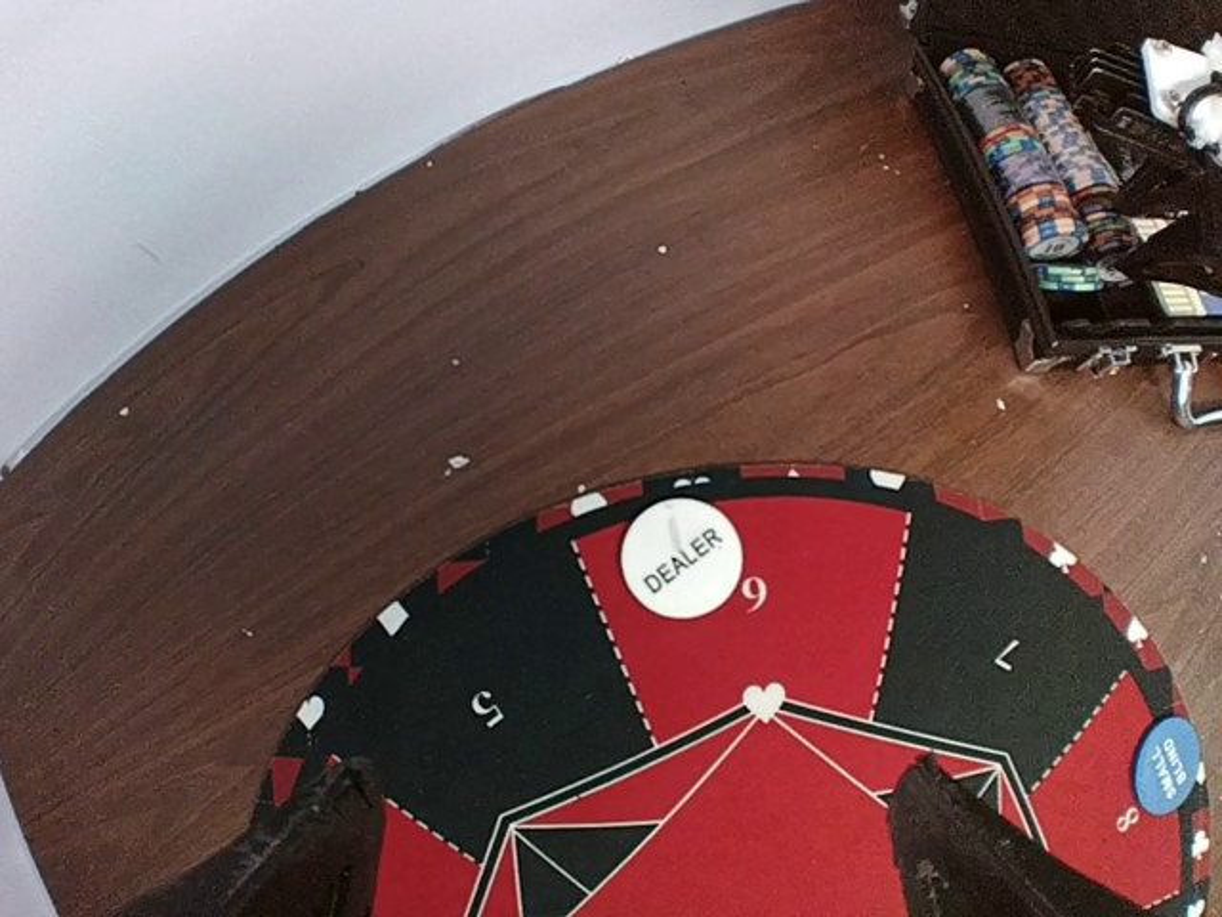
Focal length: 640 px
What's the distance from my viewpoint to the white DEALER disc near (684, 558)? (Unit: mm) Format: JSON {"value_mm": 250}
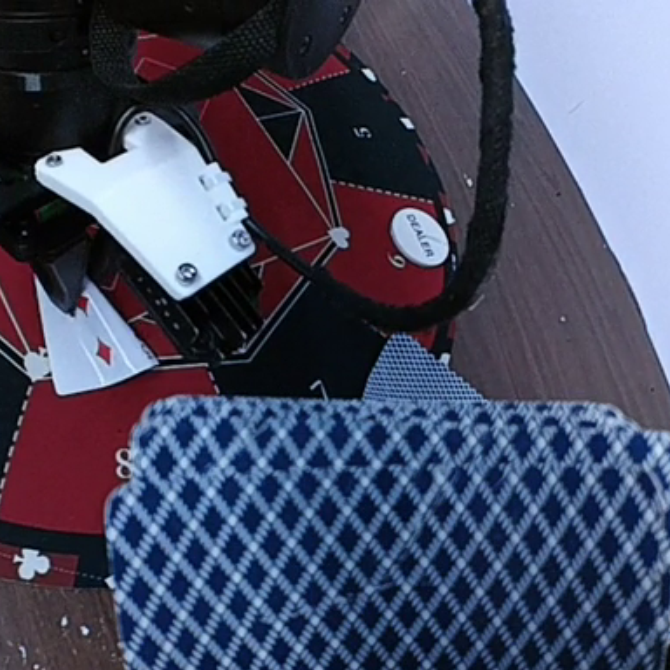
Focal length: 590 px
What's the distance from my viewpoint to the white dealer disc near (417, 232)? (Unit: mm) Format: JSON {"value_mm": 404}
